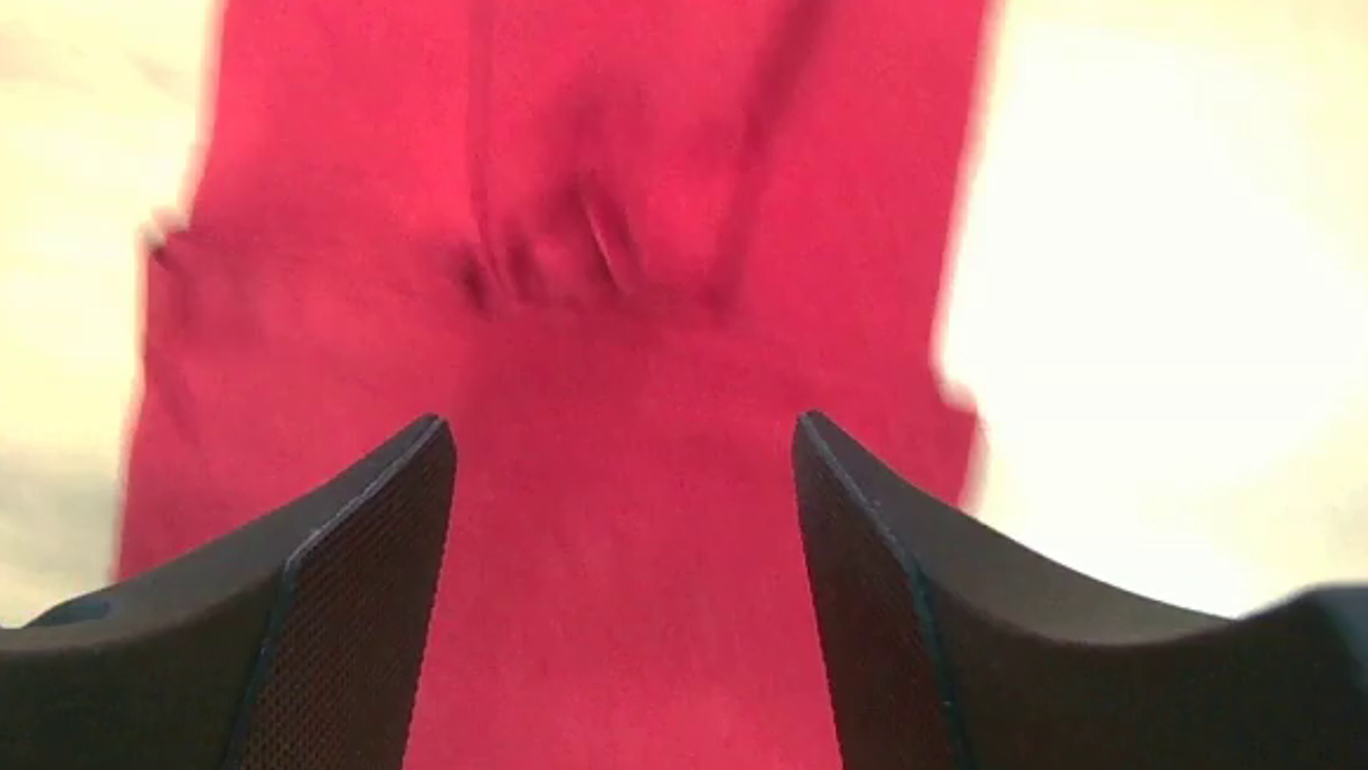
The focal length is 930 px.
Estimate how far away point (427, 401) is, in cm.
27.9
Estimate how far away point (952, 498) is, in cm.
25.3
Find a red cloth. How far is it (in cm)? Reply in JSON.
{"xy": [596, 62], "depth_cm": 27.0}
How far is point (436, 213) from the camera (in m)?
0.28
